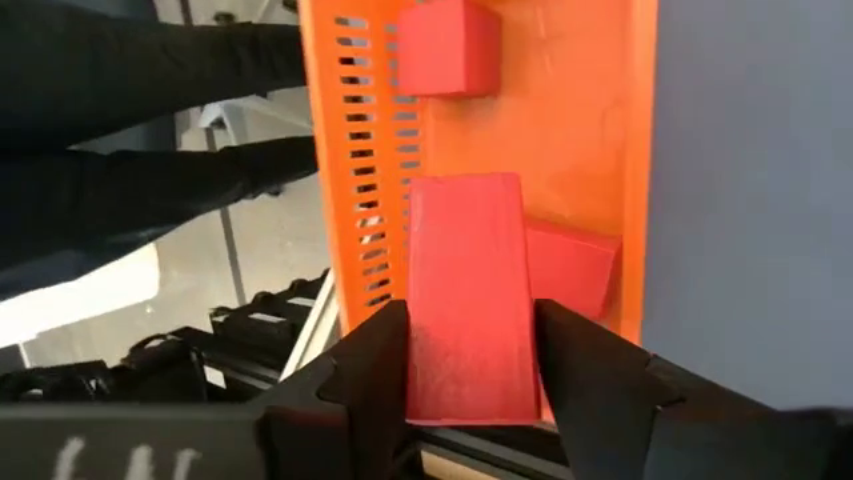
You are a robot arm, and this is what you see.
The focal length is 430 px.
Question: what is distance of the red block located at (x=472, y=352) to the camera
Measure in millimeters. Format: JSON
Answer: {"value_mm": 91}

